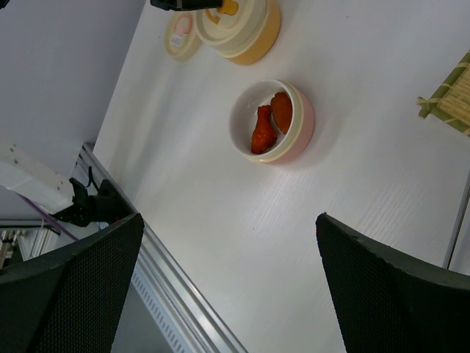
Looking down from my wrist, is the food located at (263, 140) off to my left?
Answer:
No.
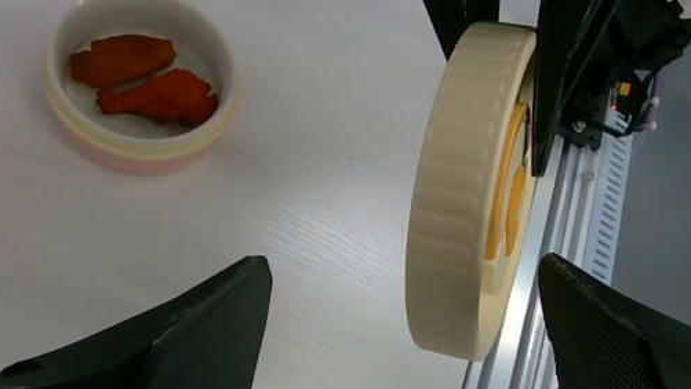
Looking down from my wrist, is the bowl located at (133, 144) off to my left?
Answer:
Yes.
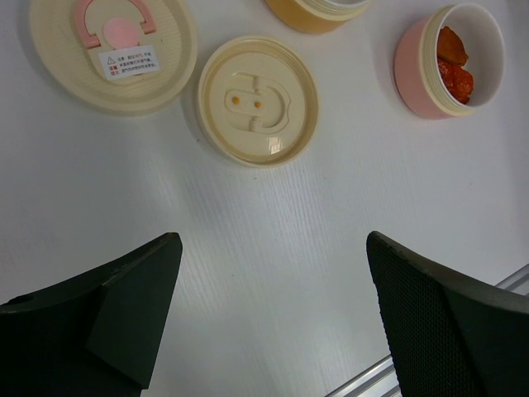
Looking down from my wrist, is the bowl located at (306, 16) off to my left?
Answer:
No.
